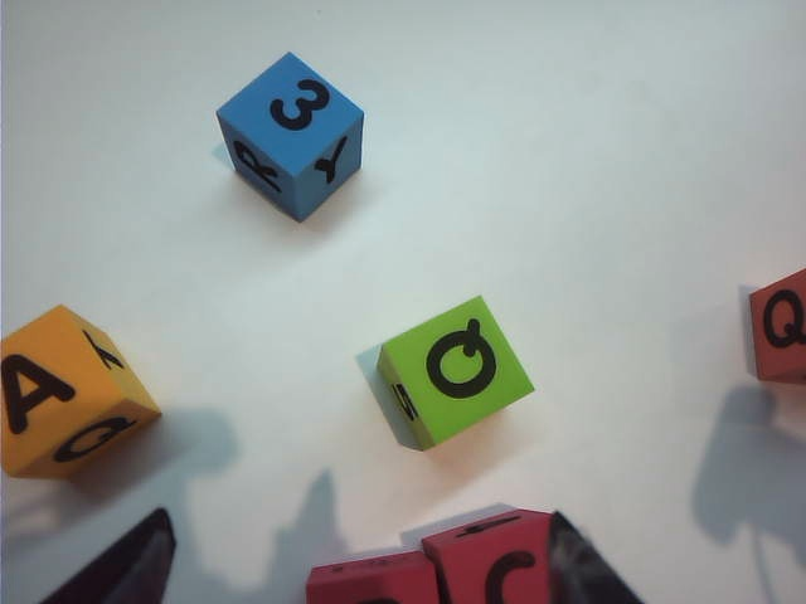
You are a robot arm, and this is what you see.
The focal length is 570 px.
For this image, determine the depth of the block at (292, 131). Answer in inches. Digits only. 10.8
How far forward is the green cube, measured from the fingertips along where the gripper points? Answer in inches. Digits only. 5.5
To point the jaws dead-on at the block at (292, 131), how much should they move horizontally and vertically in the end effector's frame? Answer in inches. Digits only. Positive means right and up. (-2.0, 0.7)
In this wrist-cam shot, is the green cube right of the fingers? yes
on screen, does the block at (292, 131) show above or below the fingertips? above
